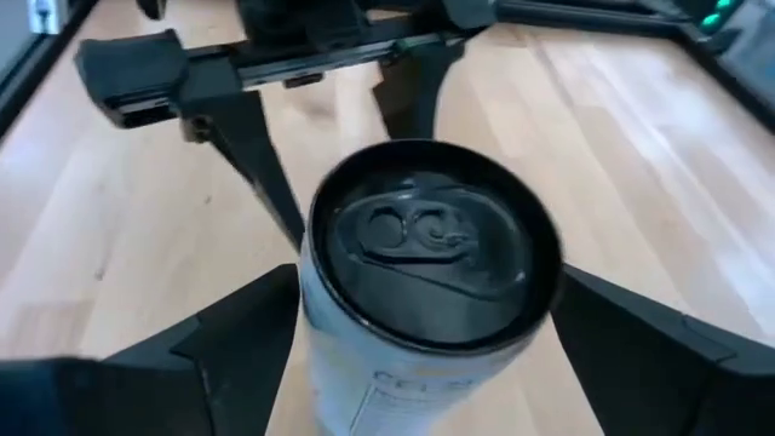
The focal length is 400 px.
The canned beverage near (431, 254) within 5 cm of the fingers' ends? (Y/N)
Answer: Y
